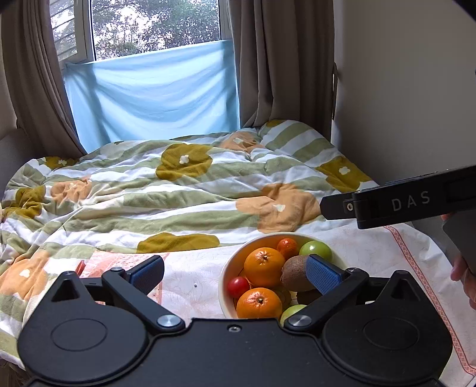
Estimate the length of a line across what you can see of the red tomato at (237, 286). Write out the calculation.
Real span ≈ 3.4 cm
Edge pixels: (228, 295), (246, 278)
Apparent span = √((246 - 228)² + (295 - 278)²) = 25 px
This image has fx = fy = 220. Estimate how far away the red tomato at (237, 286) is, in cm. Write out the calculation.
Distance from the camera = focal length × real span / apparent span = 220 × 3.4 / 25 = 29.9 cm
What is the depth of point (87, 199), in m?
0.81
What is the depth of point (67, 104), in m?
1.04
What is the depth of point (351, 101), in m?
1.08
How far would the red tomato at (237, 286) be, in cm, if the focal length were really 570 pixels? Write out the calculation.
Distance from the camera = focal length × real span / apparent span = 570 × 3.4 / 25 = 77.5 cm
